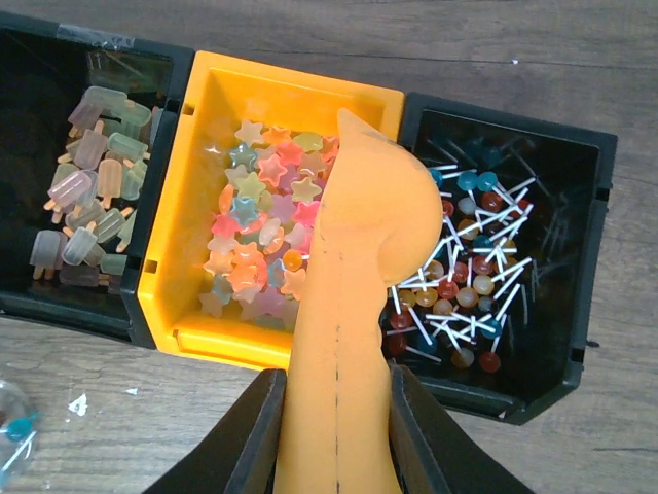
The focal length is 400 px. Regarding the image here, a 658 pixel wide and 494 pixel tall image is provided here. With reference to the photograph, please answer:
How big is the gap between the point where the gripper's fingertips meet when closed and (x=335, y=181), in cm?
6.8

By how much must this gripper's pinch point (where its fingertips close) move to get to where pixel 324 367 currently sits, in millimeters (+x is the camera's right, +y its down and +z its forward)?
(-2, -8, -7)

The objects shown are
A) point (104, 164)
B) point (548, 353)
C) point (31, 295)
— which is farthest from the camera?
point (104, 164)

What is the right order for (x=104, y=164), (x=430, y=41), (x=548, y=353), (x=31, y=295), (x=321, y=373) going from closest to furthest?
(x=321, y=373), (x=548, y=353), (x=31, y=295), (x=104, y=164), (x=430, y=41)

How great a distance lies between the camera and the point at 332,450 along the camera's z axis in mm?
77

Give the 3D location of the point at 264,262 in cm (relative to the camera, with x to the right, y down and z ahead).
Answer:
(-4.4, 1.1, 28.1)

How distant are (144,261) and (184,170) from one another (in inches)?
2.13

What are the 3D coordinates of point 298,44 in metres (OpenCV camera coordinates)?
(-0.022, -0.155, 0.305)

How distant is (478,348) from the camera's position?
0.278 meters

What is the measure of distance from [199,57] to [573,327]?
0.253 m

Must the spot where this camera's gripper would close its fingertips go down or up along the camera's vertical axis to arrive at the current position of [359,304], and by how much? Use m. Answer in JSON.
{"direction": "up", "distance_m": 0.020}

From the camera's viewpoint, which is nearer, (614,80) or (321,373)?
(321,373)

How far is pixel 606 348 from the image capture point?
11.49 inches

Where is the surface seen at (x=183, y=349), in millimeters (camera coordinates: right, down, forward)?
(-90, 64, 251)

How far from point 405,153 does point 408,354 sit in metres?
0.173

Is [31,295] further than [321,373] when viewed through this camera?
Yes

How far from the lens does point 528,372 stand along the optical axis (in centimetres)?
24.5

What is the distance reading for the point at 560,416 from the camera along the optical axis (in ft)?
0.948

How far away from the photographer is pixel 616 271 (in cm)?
29.5

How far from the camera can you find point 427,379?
0.245 meters

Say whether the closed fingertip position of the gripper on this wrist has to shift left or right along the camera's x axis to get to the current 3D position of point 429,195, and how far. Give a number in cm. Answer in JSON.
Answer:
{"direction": "right", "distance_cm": 3.3}

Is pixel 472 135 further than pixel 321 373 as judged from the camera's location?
Yes

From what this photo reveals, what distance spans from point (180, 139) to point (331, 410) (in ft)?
0.604

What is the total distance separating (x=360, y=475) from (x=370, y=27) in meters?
0.315

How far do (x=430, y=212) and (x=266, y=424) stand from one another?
3.60 inches

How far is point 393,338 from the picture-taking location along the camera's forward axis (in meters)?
0.278

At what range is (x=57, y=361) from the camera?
0.950 feet
